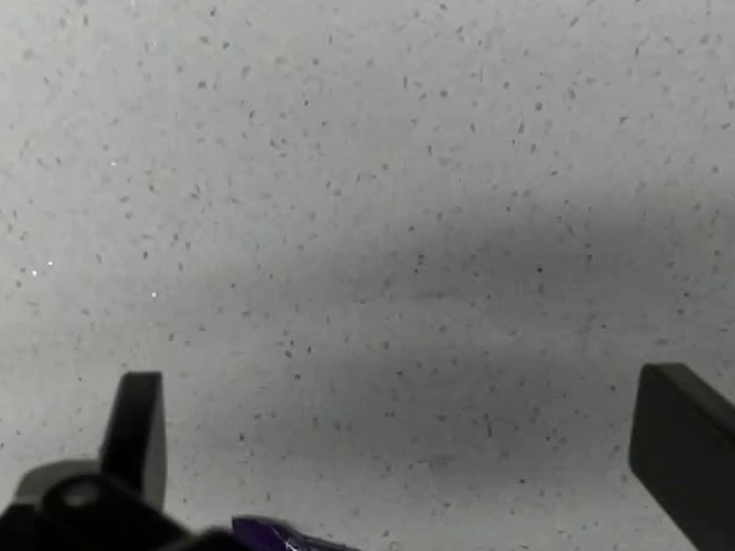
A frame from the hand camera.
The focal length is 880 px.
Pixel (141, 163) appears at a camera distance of 31.7 centimeters.
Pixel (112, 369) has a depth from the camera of 33.5 centimeters.
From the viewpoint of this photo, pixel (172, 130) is 31.5 centimeters away.
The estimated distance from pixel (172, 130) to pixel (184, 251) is 4.6 centimeters.
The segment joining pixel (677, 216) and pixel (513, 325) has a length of 7.2 centimeters.
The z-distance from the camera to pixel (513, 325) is 35.2 centimeters.
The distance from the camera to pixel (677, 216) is 34.9 centimeters.
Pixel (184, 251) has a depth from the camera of 32.7 centimeters.
